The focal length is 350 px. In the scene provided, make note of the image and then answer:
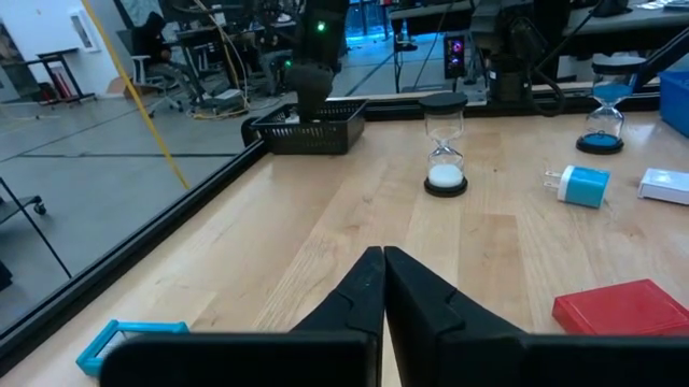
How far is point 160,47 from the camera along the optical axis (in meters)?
3.799

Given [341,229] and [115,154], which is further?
[115,154]

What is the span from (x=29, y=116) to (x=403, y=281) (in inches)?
284.95

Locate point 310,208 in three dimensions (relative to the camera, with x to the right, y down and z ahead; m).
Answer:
(-0.041, 0.012, 0.388)

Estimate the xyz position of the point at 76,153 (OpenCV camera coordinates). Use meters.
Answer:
(-2.851, -0.464, 3.637)

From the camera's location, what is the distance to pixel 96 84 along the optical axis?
542.1cm

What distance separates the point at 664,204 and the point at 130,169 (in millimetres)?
3487

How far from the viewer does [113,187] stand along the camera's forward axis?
2710 mm

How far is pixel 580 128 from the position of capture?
0.464 metres

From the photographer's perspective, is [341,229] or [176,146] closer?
[341,229]

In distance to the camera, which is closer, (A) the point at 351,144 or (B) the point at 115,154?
(A) the point at 351,144

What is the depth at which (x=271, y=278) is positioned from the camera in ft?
0.964

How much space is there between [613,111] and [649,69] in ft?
0.436

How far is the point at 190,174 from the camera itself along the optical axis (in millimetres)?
2701

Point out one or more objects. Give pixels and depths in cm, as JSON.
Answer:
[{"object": "upright black-capped hourglass", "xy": [446, 144], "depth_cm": 35.8}]

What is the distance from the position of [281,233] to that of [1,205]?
309.0 cm

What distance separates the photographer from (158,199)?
240.7cm

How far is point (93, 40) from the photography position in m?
5.113
